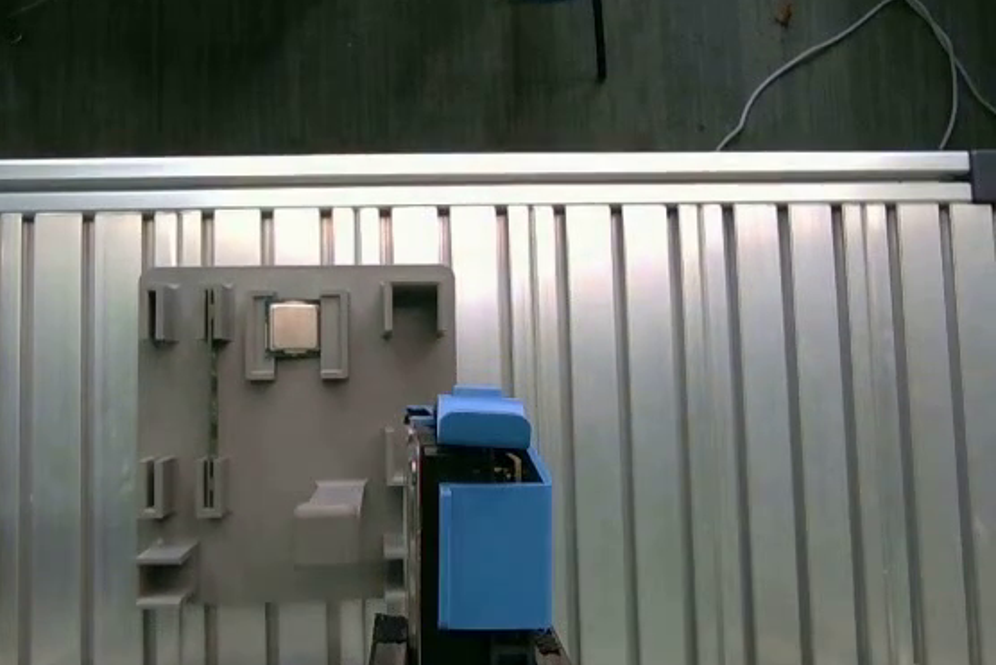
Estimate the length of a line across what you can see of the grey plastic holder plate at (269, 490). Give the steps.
True span ≈ 21.3 cm
Edges: (295, 267), (295, 599)
Span in pixels = 599 − 267 = 332 px
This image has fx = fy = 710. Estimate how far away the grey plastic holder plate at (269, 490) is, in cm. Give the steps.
Depth = focal length × true span / span in pixels = 710 × 21.3 / 332 = 45.6 cm
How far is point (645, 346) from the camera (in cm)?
48.1
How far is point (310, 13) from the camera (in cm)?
131.6
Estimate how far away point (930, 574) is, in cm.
47.9
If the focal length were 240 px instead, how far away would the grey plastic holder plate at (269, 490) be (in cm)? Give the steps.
Depth = focal length × true span / span in pixels = 240 × 21.3 / 332 = 15.4 cm
